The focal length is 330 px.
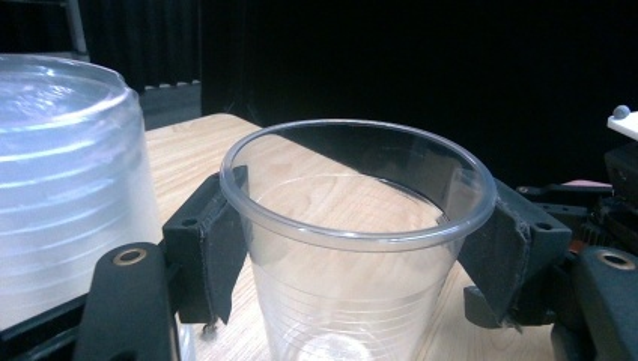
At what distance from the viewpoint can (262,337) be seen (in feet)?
0.74

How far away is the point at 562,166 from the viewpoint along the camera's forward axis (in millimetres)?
759

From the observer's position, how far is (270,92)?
1283mm

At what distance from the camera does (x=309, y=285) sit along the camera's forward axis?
0.07m

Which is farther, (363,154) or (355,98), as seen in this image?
(355,98)

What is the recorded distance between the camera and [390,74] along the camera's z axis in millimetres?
927

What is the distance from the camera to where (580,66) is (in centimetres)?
67.8

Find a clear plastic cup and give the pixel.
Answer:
(354,248)

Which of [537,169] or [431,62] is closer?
[537,169]

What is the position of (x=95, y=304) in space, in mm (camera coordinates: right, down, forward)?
(-38, 21, 55)

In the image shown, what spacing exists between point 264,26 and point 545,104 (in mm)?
938

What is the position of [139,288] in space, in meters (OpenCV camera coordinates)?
(-0.032, 0.020, 0.059)

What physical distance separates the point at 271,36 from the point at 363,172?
1197mm

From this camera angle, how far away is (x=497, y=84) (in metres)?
0.77

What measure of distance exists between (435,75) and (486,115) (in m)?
0.16

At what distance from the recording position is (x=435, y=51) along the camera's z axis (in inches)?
32.97

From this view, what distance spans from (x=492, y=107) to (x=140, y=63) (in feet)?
6.87

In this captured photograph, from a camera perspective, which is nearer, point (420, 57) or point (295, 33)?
point (420, 57)
